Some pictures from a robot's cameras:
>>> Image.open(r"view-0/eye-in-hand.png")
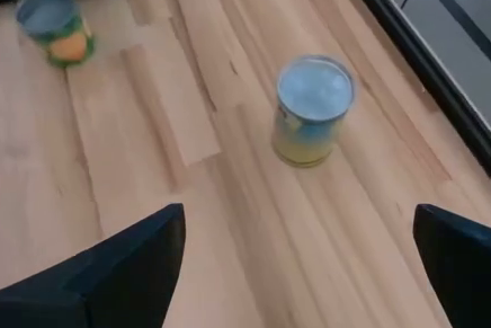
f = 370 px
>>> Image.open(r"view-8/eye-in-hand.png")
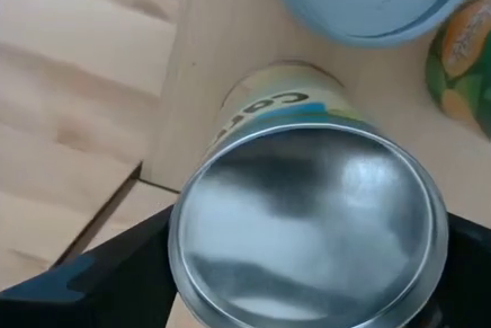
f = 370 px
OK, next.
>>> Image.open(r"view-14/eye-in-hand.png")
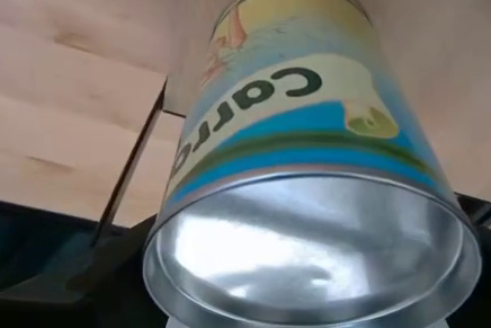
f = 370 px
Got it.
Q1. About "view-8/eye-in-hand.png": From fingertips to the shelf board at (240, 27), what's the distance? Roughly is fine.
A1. approximately 97mm

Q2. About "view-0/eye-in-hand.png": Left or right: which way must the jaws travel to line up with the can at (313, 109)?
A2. right

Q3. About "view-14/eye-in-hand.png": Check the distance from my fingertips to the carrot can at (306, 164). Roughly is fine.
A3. approximately 49mm

